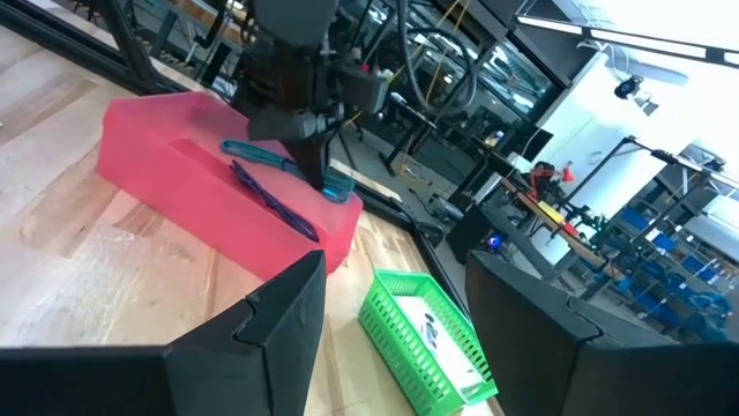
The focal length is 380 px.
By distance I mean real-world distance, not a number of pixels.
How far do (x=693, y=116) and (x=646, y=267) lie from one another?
1671 millimetres

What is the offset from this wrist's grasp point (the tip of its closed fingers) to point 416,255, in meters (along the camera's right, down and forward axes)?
(0.075, 0.071, 0.548)

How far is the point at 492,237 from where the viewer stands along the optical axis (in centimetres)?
332.9

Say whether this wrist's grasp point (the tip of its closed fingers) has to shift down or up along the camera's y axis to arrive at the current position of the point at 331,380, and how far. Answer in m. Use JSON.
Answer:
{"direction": "down", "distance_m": 0.131}

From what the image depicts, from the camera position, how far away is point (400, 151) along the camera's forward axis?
4382 millimetres

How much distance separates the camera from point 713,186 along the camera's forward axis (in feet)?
11.692

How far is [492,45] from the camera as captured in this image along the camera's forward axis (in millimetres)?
4399

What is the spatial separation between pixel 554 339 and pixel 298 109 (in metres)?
0.296

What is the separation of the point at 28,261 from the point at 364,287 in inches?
12.66

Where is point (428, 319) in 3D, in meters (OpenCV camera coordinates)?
(0.070, 0.129, 0.422)

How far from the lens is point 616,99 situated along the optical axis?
4349mm

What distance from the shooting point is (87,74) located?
0.478 metres

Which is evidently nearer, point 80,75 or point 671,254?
point 80,75

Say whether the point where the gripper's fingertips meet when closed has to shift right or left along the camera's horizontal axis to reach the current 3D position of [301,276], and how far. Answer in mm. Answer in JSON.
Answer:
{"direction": "left", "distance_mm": 25}

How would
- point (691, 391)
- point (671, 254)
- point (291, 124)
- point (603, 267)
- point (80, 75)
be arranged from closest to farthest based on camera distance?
point (691, 391) < point (291, 124) < point (80, 75) < point (603, 267) < point (671, 254)

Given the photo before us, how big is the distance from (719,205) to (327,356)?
15.472ft

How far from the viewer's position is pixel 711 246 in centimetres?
358.4

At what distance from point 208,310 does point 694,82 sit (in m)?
5.167

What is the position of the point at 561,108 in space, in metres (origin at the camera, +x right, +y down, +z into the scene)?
(2.370, -1.171, 4.541)

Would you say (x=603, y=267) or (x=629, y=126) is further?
(x=629, y=126)

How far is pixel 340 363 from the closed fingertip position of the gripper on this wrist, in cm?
26.4

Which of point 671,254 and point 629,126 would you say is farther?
point 629,126

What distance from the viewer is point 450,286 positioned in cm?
60.2

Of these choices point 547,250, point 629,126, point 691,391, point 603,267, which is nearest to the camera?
point 691,391

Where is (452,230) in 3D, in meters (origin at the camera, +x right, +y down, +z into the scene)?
(0.812, 0.249, 3.595)

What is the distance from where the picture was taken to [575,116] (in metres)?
4.498

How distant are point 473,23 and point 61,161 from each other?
15.508 ft
